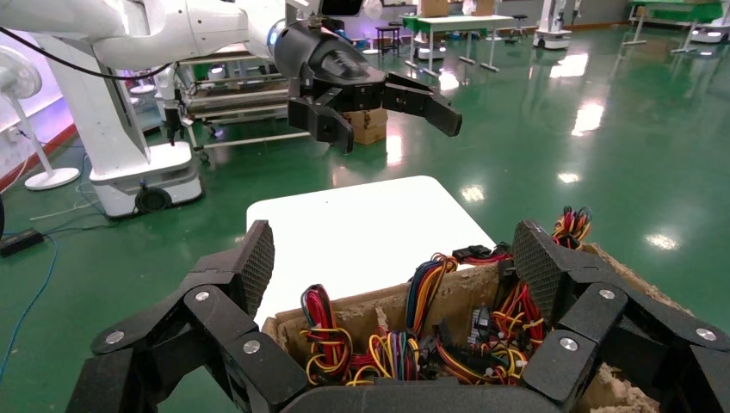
pixel (341, 379) distance from lens ... 1.2 ft.
farther from camera (pixel (139, 339) vs pixel (165, 163)) ... Pixel (165, 163).
camera range to pixel (448, 317) ... 1.4 ft.
pixel (119, 162) / pixel (165, 163) distance ... 0.7 ft.
distance camera to pixel (195, 193) ... 7.1 ft.
depth of pixel (119, 162) ... 6.3 ft.
